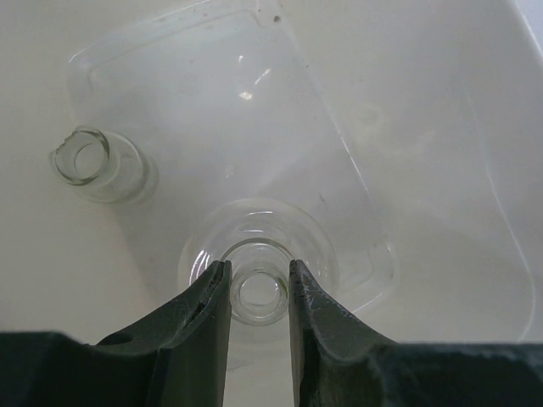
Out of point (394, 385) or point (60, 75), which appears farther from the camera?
point (60, 75)

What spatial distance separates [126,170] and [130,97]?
0.09 m

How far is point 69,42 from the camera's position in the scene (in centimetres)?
29.2

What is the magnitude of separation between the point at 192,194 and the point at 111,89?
10.5 cm

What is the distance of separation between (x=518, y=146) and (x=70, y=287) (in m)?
0.29

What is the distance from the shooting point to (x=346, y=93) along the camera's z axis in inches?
11.18

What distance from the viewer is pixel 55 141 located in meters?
0.28

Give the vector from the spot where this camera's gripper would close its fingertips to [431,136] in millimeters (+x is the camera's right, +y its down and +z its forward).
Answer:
(88, -60, 42)

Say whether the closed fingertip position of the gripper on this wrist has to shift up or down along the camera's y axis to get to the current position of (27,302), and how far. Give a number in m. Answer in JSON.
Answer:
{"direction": "down", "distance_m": 0.047}

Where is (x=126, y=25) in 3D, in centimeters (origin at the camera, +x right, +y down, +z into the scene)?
(-11.5, -14.1, 29.3)

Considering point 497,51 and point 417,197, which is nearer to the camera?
point 497,51

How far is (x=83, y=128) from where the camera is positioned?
0.665 feet

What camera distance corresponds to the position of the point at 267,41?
29.7cm

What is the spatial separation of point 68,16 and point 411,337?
37.1 centimetres

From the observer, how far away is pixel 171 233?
277mm

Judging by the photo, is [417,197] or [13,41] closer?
[417,197]

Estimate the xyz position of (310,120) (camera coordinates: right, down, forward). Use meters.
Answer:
(0.032, -0.066, 0.290)

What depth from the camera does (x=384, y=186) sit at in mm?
289

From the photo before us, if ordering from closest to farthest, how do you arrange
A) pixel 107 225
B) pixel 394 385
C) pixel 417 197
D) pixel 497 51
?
pixel 394 385, pixel 497 51, pixel 417 197, pixel 107 225

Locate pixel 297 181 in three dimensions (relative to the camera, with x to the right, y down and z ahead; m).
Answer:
(0.020, -0.017, 0.285)

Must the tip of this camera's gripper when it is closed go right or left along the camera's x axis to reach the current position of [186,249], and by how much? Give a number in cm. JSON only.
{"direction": "left", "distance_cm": 6.0}

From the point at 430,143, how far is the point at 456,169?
2.2cm

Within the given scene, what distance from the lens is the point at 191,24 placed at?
0.30 m

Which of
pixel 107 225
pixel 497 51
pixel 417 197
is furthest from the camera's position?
pixel 107 225

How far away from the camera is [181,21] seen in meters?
0.30

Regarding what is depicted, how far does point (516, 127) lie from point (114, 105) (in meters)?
0.27

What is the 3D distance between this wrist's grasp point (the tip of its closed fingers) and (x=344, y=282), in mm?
148
